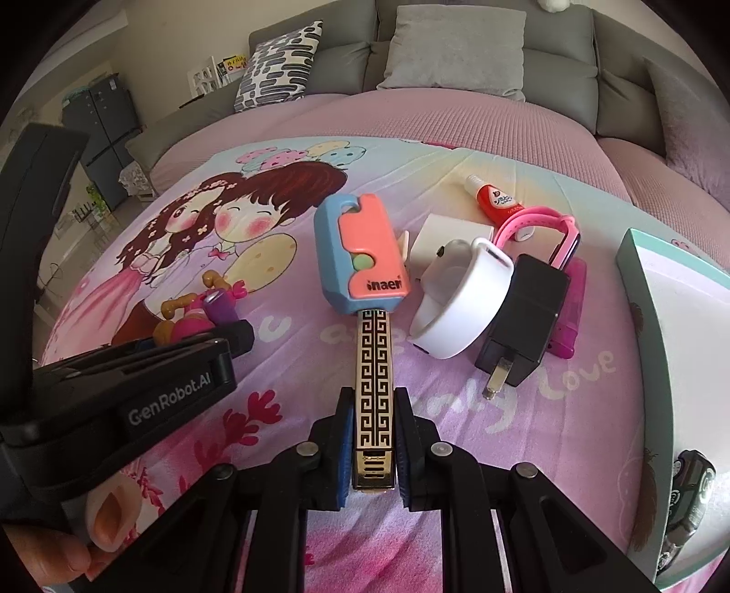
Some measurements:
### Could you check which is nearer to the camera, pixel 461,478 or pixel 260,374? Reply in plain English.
That's pixel 461,478.

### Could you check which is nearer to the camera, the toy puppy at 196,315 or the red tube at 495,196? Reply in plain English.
That's the toy puppy.

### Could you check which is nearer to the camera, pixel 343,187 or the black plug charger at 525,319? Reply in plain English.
That's the black plug charger at 525,319.

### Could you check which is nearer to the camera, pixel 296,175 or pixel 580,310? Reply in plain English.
That's pixel 580,310.

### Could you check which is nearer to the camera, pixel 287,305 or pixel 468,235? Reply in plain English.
That's pixel 468,235.

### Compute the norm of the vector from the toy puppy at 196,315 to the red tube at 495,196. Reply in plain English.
Estimated: 219 mm.

